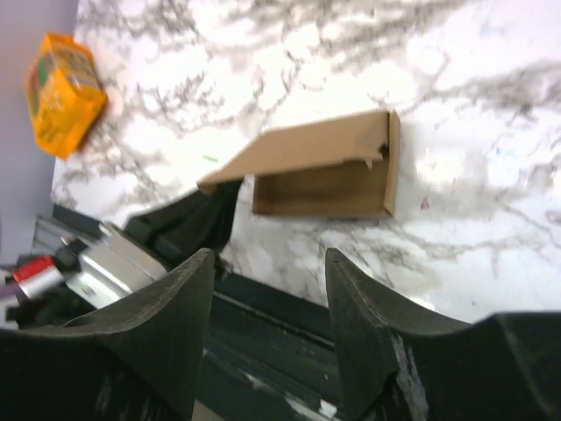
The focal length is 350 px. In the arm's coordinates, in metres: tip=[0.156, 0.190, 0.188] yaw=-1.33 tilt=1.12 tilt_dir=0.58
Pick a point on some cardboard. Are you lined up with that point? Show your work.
Cardboard: pixel (337, 180)
Where the gripper would land if it went straight down: (392, 257)
Error right in the picture ≈ -0.046 m
Error up in the picture ≈ 0.072 m
Picture right, in the arm's axes = (cos(yaw), sin(yaw)) = (cos(-1.33), sin(-1.33)) = (0.238, -0.971)
Picture up, in the arm's axes = (-sin(yaw), cos(yaw)) = (0.971, 0.238)
Move = error right * picture right + error up * picture up = -0.046 * (0.238, -0.971) + 0.072 * (0.971, 0.238) = (0.059, 0.062) m
New position = tip + move = (0.156, 0.190) + (0.059, 0.062) = (0.215, 0.252) m
Length of the move = sqrt(0.059^2 + 0.062^2) = 0.086 m
Lined up (within 0.02 m)? 0.086 >= 0.02, so no
